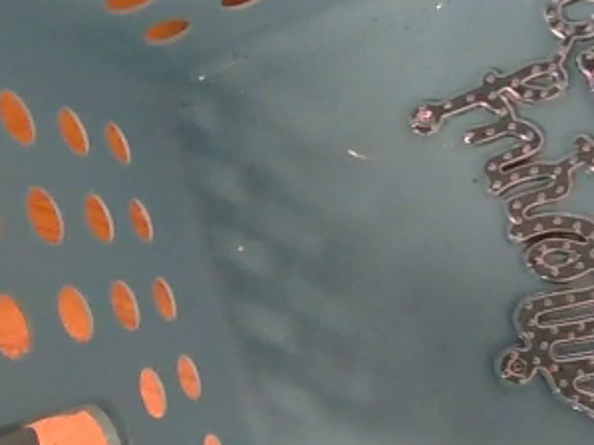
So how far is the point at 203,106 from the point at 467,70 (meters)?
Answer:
0.052 meters
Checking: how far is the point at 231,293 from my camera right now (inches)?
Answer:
6.2 inches, roughly.
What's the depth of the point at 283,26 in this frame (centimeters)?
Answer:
Approximately 15.6 centimeters.
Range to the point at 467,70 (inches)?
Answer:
6.0 inches from the camera.
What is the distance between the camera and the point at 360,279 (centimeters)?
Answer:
15.4 centimeters from the camera.
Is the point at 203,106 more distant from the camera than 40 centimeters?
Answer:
No.
